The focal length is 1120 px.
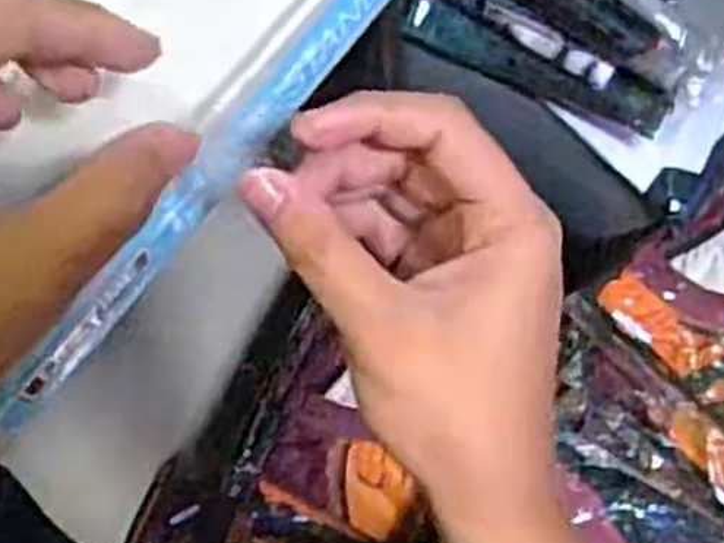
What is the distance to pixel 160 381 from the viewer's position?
1067 millimetres

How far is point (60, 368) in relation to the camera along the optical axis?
1.198ft

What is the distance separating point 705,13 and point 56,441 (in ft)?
2.291

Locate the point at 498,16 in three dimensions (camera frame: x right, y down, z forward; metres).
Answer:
(0.087, -0.161, 0.707)

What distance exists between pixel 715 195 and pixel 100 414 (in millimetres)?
606

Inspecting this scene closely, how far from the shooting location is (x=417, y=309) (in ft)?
1.091

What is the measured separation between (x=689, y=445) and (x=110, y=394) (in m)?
0.578

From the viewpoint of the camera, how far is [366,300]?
33.5 centimetres

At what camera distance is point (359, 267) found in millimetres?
336

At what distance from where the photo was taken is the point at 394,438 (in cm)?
34.2

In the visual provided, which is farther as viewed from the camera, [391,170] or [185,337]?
[185,337]

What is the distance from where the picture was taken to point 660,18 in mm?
619

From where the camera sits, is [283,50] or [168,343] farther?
[168,343]

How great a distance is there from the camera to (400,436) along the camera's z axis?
341mm

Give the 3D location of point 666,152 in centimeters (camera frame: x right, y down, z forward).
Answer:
(19.5, -7.6, 70.7)

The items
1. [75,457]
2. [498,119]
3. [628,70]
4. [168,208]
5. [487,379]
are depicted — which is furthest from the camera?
[75,457]

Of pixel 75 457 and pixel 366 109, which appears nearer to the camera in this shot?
pixel 366 109

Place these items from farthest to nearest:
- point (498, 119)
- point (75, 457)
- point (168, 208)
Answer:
point (75, 457)
point (498, 119)
point (168, 208)

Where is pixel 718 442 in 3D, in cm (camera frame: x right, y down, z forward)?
(21.8, 10.5, 66.7)

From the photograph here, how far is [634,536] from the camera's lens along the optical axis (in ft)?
2.213

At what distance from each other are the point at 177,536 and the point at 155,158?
0.743m

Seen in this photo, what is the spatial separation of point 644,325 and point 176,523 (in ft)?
1.574

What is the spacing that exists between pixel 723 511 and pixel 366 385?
15.90 inches
